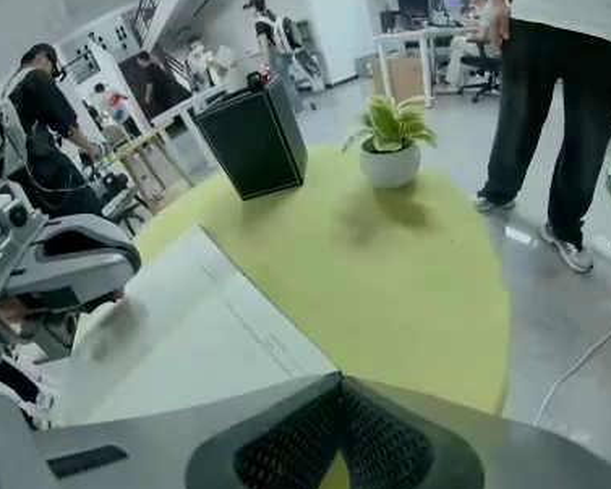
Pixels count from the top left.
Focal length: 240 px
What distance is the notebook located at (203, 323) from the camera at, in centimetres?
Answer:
approximately 19.1 cm
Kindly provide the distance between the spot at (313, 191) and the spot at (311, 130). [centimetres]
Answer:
approximately 253.1 cm
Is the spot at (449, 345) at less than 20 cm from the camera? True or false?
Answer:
true
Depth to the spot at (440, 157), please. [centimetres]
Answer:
approximately 145.2 cm
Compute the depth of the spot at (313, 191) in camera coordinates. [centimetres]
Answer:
approximately 28.5 cm
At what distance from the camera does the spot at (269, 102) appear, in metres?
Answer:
approximately 0.237 m
